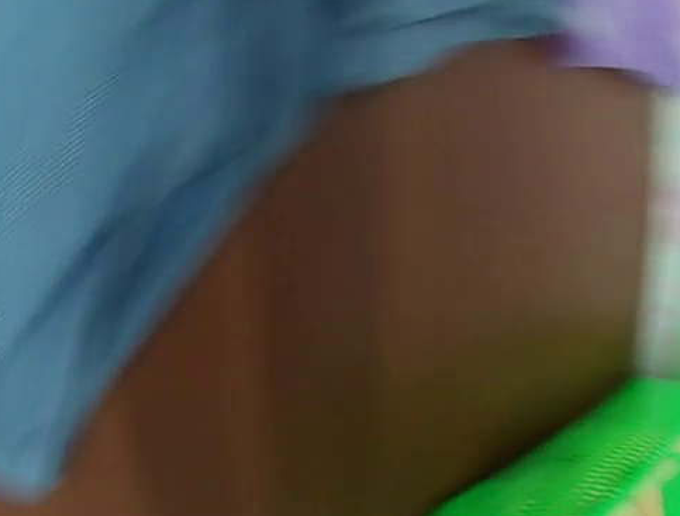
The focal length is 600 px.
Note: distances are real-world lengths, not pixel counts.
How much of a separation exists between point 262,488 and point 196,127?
0.504 feet

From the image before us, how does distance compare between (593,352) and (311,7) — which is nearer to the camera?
(311,7)

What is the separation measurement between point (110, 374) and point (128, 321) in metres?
0.020

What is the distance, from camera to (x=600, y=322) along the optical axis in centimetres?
39.9

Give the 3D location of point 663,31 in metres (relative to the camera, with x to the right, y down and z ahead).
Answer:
(0.212, -0.150, 0.319)

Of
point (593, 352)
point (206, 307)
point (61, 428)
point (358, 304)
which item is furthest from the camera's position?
point (593, 352)

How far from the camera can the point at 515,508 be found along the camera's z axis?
0.281 m

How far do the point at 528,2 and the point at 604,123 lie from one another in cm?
11.1

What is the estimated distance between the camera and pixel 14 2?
0.457 ft

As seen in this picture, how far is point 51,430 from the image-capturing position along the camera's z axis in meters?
0.177

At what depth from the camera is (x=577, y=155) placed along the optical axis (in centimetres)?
32.8

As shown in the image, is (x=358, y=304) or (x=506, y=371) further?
(x=506, y=371)

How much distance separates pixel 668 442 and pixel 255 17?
339mm

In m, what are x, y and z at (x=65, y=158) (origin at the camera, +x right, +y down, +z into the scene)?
(-0.082, -0.031, 0.163)

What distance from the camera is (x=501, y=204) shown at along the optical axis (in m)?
0.292

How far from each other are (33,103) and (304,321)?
132mm

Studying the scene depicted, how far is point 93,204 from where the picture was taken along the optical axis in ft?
0.565

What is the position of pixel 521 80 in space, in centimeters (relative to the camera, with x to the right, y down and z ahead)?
(9.2, -9.0, 28.1)

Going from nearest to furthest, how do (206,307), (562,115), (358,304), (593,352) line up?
(206,307) < (358,304) < (562,115) < (593,352)

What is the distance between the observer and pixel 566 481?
297 millimetres

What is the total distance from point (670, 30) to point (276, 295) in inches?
12.38

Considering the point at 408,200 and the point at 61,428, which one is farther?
the point at 408,200

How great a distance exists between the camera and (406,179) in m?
0.248
